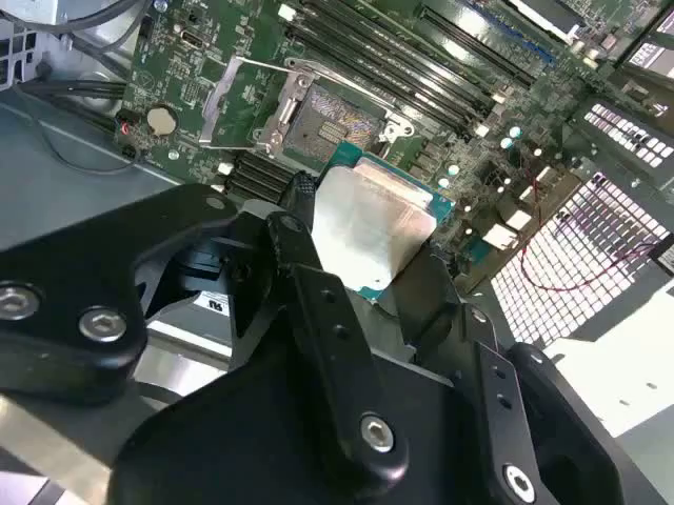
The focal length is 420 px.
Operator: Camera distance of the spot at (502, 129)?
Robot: 11.8 in
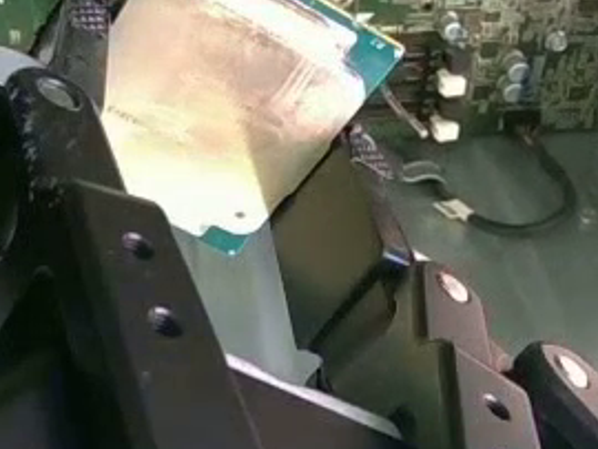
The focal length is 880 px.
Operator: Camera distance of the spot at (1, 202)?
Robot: 4.2 in
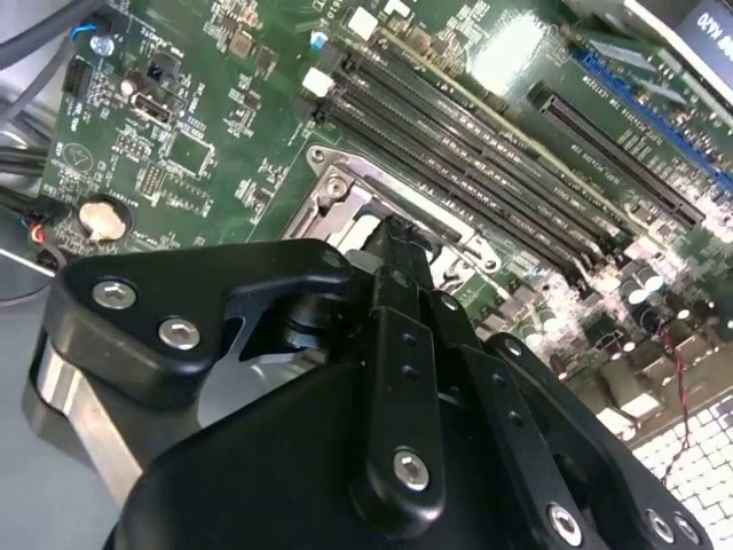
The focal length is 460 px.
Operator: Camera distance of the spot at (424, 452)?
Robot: 2.6 in
